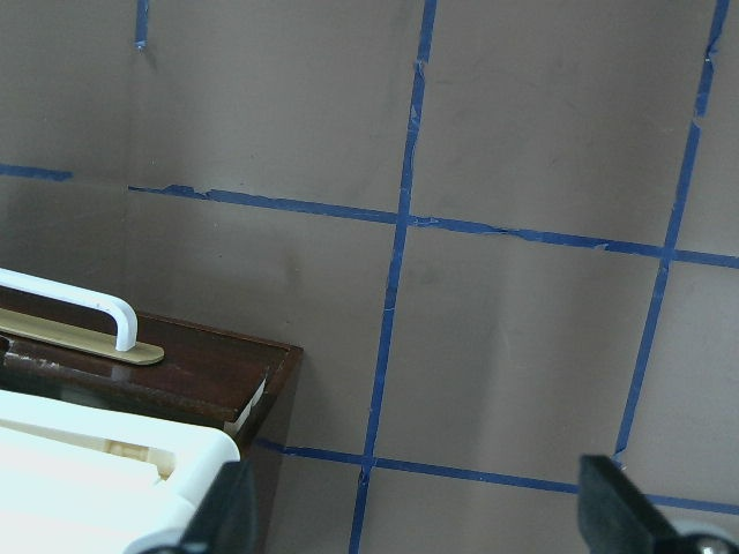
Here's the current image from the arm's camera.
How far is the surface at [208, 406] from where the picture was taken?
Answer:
0.336 m.
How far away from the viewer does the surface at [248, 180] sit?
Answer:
The depth is 0.476 m.
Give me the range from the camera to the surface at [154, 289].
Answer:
It's about 0.499 m away.
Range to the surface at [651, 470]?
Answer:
Its depth is about 0.509 m.
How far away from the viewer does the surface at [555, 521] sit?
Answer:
Looks like 0.523 m.
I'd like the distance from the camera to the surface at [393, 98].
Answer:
It's about 0.457 m away.
